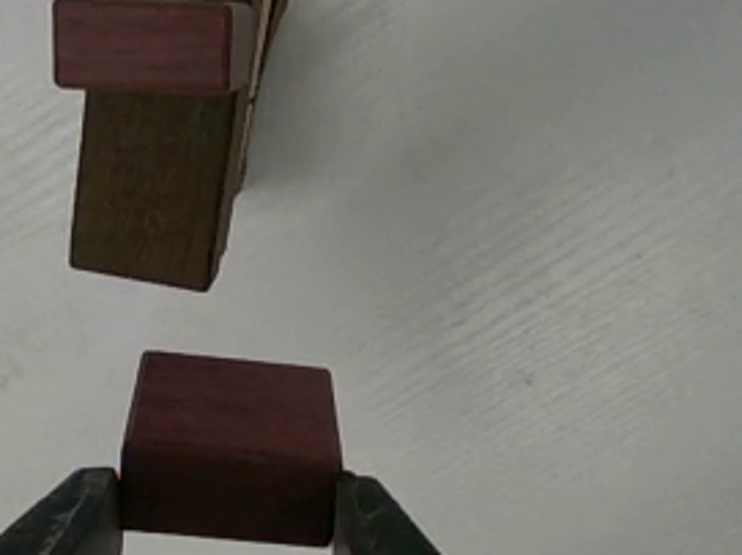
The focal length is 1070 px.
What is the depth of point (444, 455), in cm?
32.0
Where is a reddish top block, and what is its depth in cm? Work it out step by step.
Location: (234, 441)
Edge pixels: (126, 438), (341, 460)
Apparent span = sqrt((341 - 126)**2 + (460 - 438)**2) = 216 px
Actual span ~ 2.9 cm
Depth = focal length * actual span / apparent span = 1070 * 2.9 / 216 = 14.4 cm
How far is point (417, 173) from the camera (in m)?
0.293
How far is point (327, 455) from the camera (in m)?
0.147
